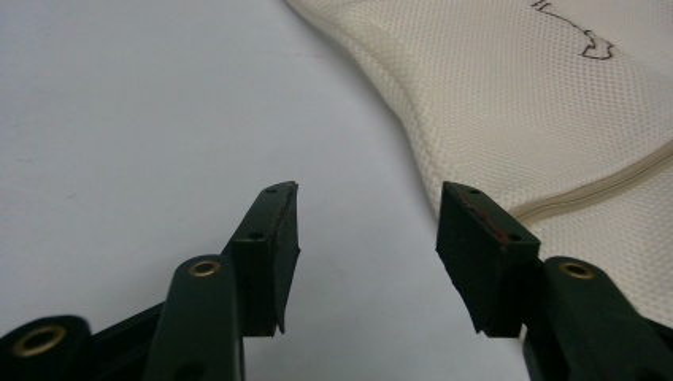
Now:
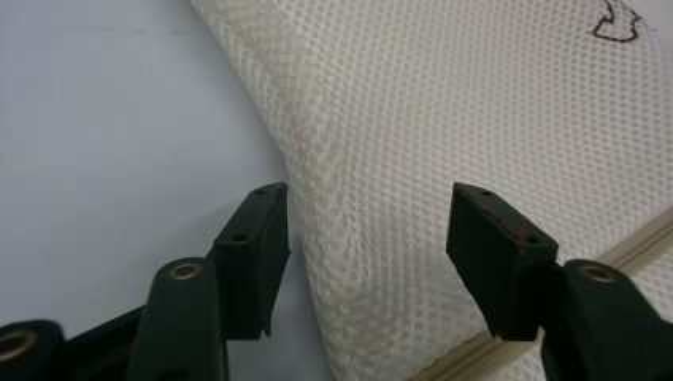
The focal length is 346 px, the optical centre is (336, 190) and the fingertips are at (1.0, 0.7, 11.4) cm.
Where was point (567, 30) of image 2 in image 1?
[563, 56]
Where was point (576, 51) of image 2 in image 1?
[572, 67]
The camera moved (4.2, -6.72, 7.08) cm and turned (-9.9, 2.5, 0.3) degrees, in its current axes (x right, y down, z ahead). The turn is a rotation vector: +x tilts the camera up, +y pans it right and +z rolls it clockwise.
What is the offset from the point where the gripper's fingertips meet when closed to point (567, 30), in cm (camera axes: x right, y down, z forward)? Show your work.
Match in image 1: (563, 56)
Lens distortion: small
Without the rotation = (563, 56) rotated by (9.9, -2.5, -0.3) degrees = (560, -15)
Shift in y = -15 - 30 = -45 px
Pixels from centre = -15 - 190 = -205 px
Depth = (focal length * move down - pixels from centre * move ahead) / shift = (346 * (-6.72) - (-205) * 7.08) / (-45) = (-2325.12 - (-1451.4)) / (-45) = -873.72 / (-45) = 19.4 cm
Right of the camera ~ 13.1 cm
Down from the camera ~ -9.1 cm
From the fingertips = (right, down, depth) - fingertips = (13.1, -9.1, 19.4) - (1.0, 0.7, 11.4) = (12.1, -9.8, 8.0) cm
If I closed now, would that point be between the fingertips? no
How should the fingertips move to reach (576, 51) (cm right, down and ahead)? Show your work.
Match in image 1: (572, 67)
Lens distortion: small
Without the rotation = (572, 67) rotated by (9.9, -2.5, -0.3) degrees = (567, -2)
Shift in y = -2 - 51 = -53 px
Pixels from centre = -2 - 190 = -192 px
Depth = (focal length * move down - pixels from centre * move ahead) / shift = (346 * (-6.72) - (-192) * 7.08) / (-53) = (-2325.12 - (-1359.36)) / (-53) = -965.76 / (-53) = 18.2 cm
Right of the camera ~ 12.8 cm
Down from the camera ~ -7.5 cm
From the fingertips = (right, down, depth) - fingertips = (12.8, -7.5, 18.2) - (1.0, 0.7, 11.4) = (11.8, -8.2, 6.8) cm
If I closed now, would that point be between the fingertips? no
